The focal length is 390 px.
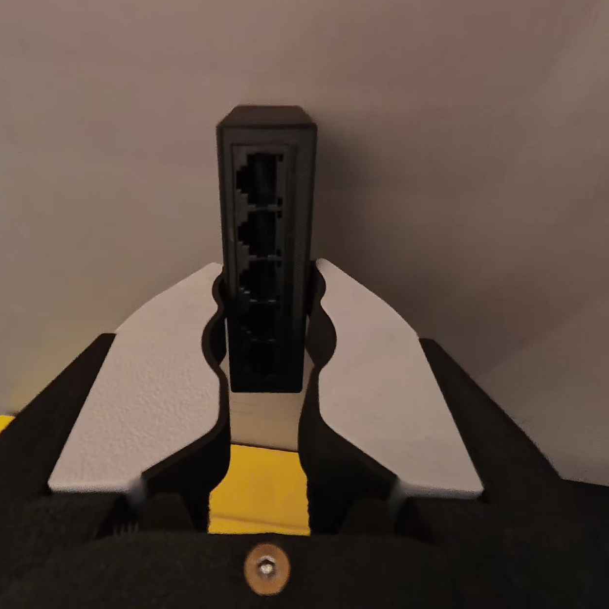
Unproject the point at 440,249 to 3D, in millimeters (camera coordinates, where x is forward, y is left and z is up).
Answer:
(170, -56, 24)

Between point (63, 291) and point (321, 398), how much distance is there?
17.1 cm

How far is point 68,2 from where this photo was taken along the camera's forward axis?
0.378ft

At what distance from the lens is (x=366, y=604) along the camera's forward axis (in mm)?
49

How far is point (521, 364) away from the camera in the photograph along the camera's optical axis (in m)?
0.212

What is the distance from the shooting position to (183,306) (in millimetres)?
101

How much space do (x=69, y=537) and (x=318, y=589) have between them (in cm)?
3.5

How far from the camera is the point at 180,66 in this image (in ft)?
0.415

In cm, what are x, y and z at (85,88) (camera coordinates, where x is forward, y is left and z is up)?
(13.1, 7.9, 7.7)

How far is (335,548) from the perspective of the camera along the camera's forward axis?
53 mm

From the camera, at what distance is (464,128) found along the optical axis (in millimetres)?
139

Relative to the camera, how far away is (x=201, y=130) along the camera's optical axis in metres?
0.140

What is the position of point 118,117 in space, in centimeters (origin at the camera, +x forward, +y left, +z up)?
(13.7, 6.9, 7.0)

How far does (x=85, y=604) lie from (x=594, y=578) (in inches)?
2.57

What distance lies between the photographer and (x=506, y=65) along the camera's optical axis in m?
0.126
